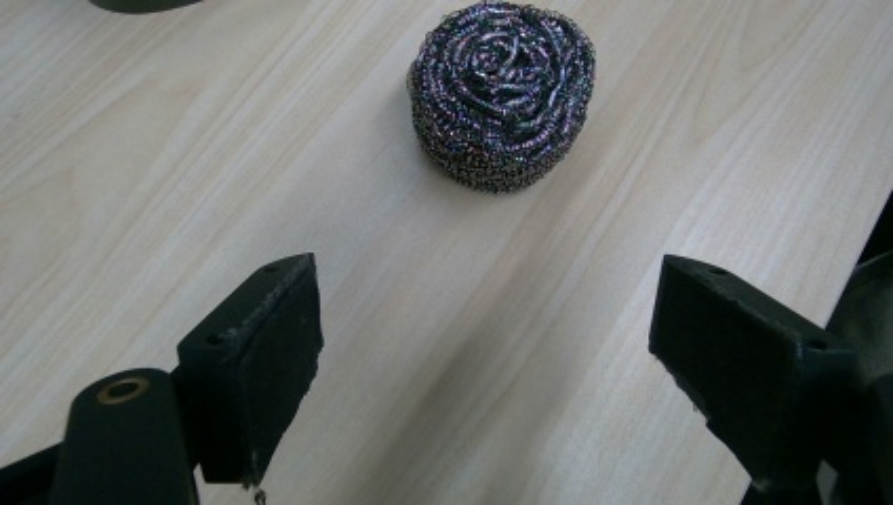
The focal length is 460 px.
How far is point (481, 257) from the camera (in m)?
0.160
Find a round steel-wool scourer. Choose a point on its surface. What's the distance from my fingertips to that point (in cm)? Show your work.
Where the fingertips would meet: pixel (485, 283), depth ≈ 11.4 cm
Round steel-wool scourer: pixel (500, 78), depth ≈ 13.2 cm
Forward = object depth - fingertip depth = 13.2 - 11.4 = 1.8 cm
Right of the fingertips ≈ 0.6 cm
Down from the fingertips ≈ -5.8 cm
Distance = √(forward² + right² + down²) = √(1.8² + 0.6² + (-5.8)²) = 6.1 cm
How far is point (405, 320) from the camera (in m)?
0.154
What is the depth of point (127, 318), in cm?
15.3
